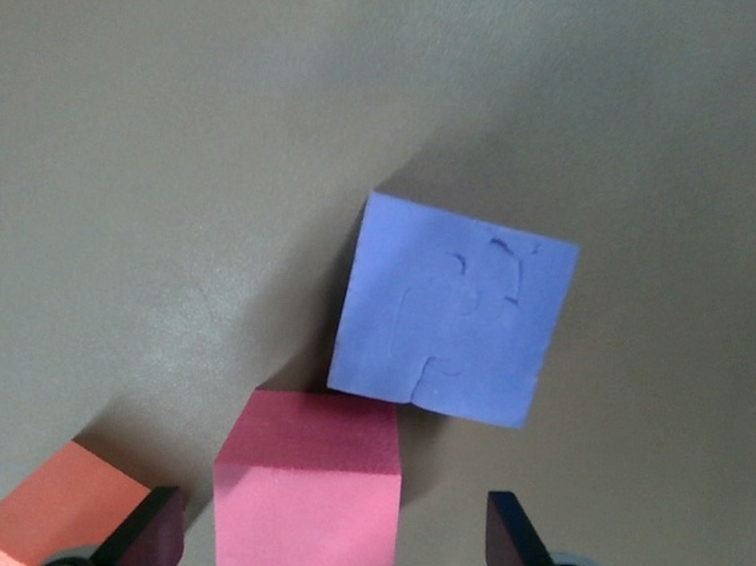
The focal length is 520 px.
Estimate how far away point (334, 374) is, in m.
0.157
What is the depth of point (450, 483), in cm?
23.2
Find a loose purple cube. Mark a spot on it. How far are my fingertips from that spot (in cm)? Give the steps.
Where the fingertips would meet: pixel (335, 517), depth ~ 16.4 cm
Loose purple cube: pixel (454, 311), depth ~ 15.1 cm
Ahead = object depth - fingertip depth = 15.1 - 16.4 = -1.3 cm
Right of the fingertips ~ 3.6 cm
Down from the fingertips ~ -6.5 cm
Total distance = sqrt(ahead**2 + right**2 + down**2) = sqrt((-1.3)**2 + 3.6**2 + (-6.5)**2) = 7.5 cm
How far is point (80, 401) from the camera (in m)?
0.221
